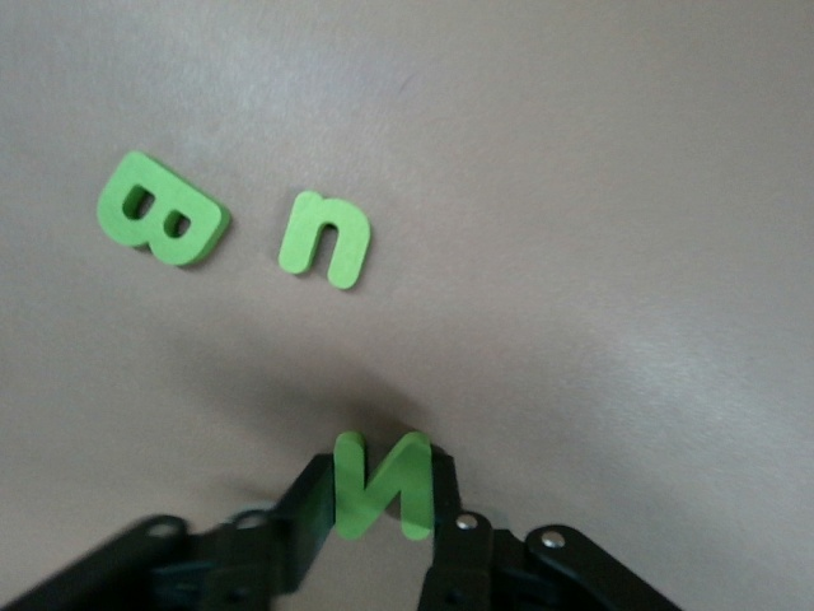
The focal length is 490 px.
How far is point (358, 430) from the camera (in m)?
0.154
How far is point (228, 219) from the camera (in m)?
0.143
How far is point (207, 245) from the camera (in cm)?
14.0
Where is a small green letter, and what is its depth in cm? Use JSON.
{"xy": [140, 177], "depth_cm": 13.5}
